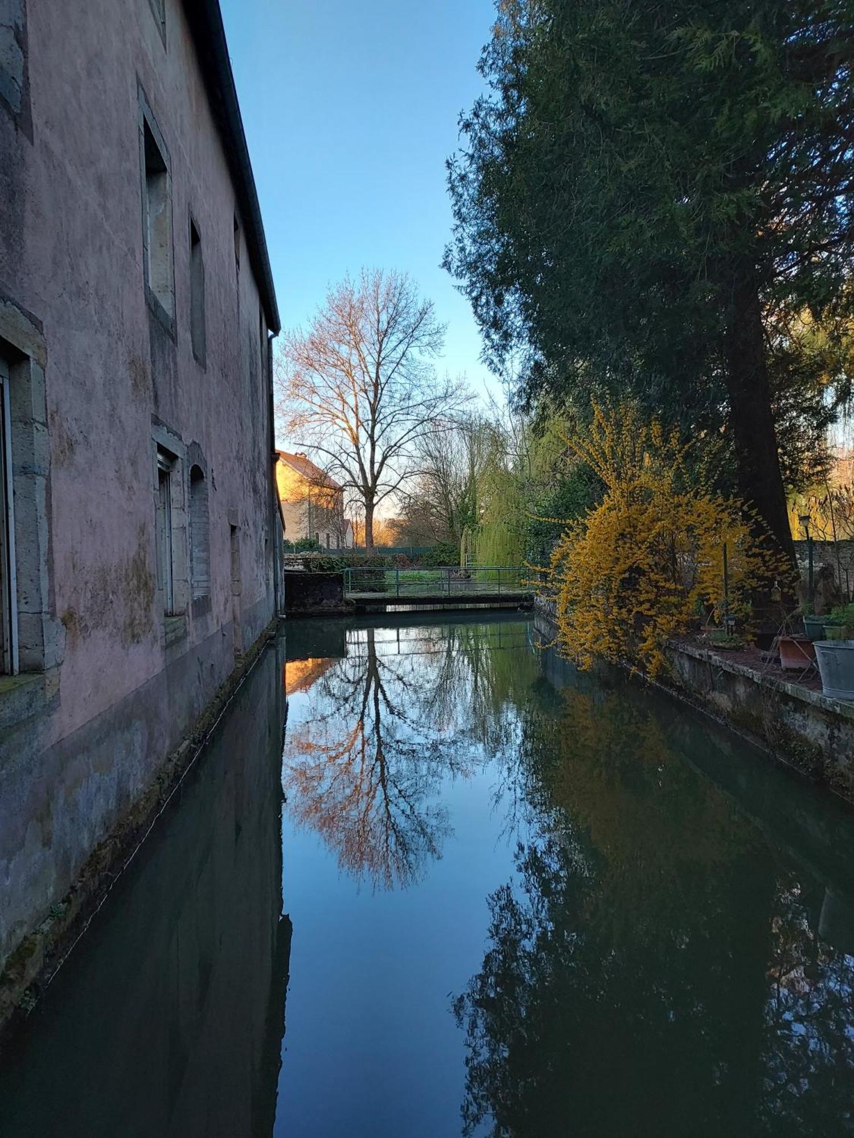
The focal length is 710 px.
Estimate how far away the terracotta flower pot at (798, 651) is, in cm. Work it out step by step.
Edge pixels: (778, 653), (814, 653)
Real size: about 30.0 cm
Size in pixels = 814 - 778 = 36 px
Distance from the camera = focal length * real size / size in pixels = 710 * 30.0 / 36 = 591.7 cm
